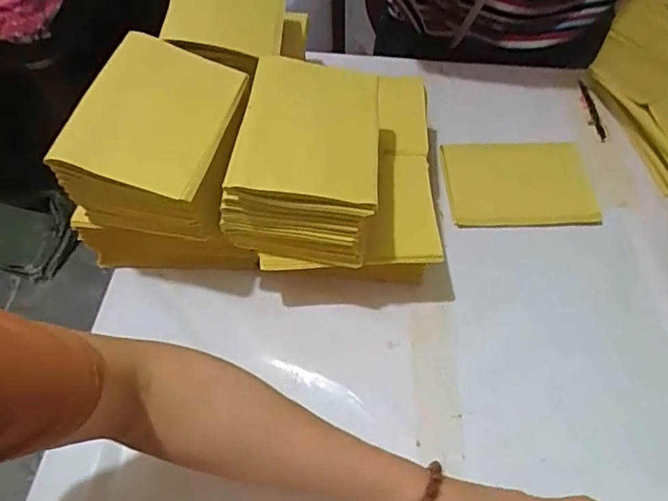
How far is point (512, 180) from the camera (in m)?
0.589
